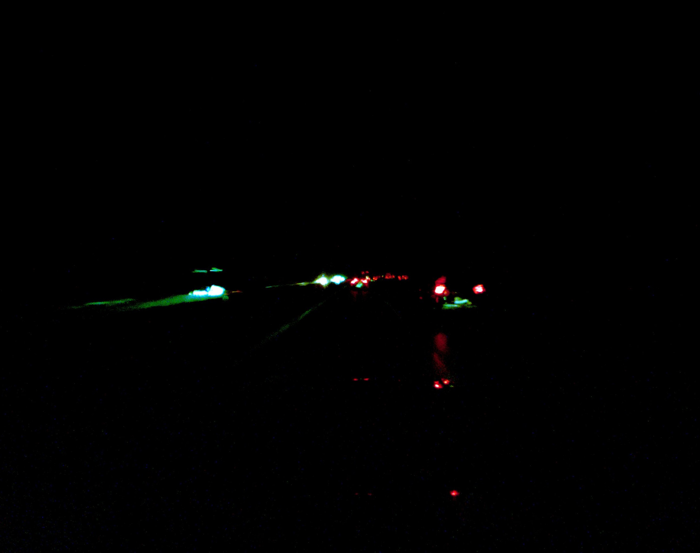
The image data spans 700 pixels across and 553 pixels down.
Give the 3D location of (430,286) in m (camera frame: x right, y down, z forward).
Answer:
(3.07, 0.45, 10.71)

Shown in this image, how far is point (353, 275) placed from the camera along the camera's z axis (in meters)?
28.8

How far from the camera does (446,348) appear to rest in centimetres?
572

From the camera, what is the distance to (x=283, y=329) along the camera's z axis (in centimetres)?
794

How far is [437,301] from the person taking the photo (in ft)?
27.9

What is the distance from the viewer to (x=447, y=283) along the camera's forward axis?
27.7 feet

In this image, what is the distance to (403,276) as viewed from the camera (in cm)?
7239

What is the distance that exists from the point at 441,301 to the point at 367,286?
20509 mm

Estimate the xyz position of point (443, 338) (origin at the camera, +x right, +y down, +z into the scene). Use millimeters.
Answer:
(2172, 1552, 6458)

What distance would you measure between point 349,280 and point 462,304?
69.3 ft

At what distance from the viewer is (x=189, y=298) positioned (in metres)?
8.22

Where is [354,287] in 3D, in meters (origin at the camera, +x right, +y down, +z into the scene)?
(0.00, 1.38, 28.91)

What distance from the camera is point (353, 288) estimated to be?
94.8 ft

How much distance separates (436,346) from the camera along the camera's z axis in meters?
5.84
